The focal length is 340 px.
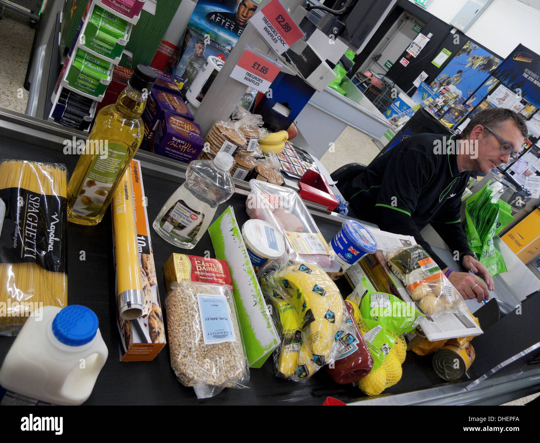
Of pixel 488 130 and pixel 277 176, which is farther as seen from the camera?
pixel 488 130

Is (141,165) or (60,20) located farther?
(60,20)

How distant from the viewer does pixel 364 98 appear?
436 centimetres

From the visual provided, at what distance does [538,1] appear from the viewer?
6516mm

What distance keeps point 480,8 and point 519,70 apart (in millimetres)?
3238

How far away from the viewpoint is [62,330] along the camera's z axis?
0.49 meters

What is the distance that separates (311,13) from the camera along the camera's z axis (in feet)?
8.36

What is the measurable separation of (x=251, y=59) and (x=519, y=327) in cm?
150

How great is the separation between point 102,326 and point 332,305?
1.92ft

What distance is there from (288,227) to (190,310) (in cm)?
56

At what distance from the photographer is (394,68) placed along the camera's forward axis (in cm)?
742

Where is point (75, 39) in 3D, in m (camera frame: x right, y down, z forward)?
(-0.77, -0.72, 1.36)

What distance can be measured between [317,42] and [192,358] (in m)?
1.64

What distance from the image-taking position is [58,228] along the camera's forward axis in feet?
2.45

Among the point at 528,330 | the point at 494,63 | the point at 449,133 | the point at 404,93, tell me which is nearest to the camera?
the point at 528,330

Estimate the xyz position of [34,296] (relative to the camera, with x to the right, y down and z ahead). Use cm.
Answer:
(-43, 14, 63)

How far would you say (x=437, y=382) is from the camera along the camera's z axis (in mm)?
1312

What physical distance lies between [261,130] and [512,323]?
4.81 ft

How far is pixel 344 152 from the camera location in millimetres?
5188

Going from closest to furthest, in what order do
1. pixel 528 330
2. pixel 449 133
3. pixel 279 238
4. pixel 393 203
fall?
pixel 279 238 < pixel 528 330 < pixel 393 203 < pixel 449 133

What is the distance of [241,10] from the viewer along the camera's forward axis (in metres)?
2.11

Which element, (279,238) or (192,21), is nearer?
(279,238)

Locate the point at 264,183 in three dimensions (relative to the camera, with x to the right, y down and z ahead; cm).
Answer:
(-2, -16, 142)
